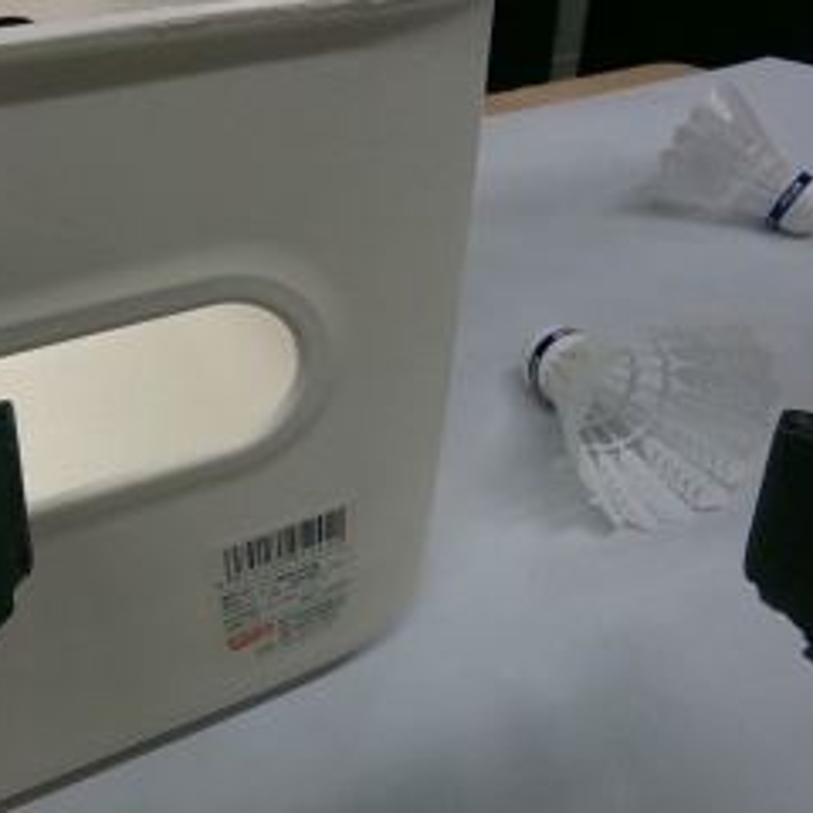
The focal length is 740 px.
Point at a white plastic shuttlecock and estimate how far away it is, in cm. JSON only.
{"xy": [723, 174], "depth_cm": 35.7}
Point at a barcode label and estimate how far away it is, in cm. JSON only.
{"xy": [299, 540], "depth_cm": 14.7}
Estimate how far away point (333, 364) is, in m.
0.126
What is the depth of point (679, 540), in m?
0.212
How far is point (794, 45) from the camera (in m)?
0.978
